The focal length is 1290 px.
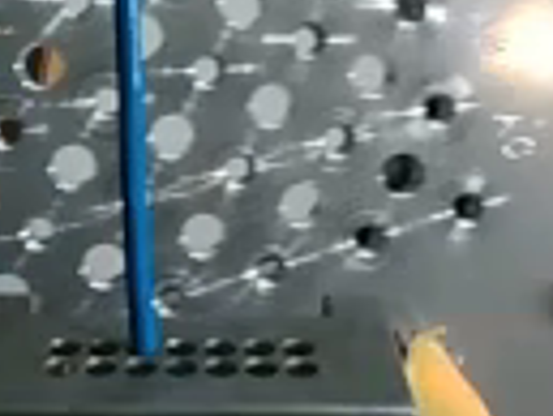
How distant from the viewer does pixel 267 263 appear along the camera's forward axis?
0.814 ft

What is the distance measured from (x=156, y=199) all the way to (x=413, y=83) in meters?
0.05

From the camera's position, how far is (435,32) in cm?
24.7

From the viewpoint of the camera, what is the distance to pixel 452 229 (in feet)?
0.82

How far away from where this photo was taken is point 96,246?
0.797 feet

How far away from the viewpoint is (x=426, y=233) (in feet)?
0.82

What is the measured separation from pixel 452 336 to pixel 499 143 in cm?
3.8

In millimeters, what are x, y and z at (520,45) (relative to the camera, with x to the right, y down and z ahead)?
(46, -31, 249)

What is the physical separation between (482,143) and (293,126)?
36 millimetres

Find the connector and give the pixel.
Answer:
[182, 409]

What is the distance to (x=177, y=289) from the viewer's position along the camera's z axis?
24.7 cm

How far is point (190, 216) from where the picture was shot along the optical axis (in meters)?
0.24

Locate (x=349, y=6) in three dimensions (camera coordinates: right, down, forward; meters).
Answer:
(0.014, -0.038, 0.244)

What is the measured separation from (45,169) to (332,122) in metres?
0.06

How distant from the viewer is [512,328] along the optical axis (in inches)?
10.03
